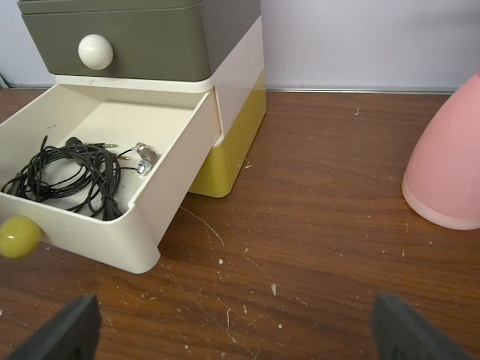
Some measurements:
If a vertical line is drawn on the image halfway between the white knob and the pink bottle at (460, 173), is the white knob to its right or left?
left
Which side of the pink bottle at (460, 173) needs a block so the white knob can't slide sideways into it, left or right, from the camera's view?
left
